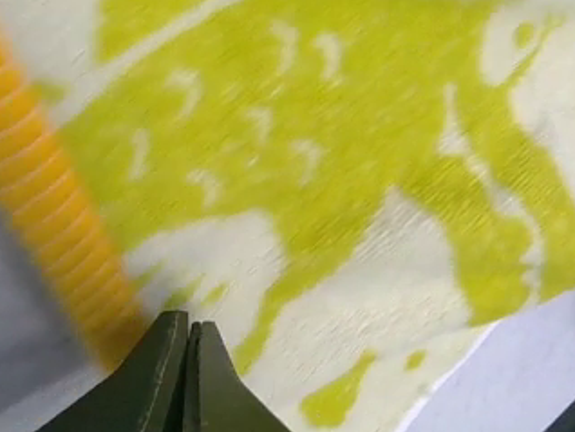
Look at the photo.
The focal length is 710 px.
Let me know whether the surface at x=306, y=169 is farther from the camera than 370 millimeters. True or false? false
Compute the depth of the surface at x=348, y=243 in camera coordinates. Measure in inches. 7.4 inches
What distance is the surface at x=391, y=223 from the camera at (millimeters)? 196 millimeters
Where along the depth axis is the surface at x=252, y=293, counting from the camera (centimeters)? 17.0 centimeters
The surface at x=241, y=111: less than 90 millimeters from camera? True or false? false
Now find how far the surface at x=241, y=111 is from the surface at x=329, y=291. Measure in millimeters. 65 millimeters
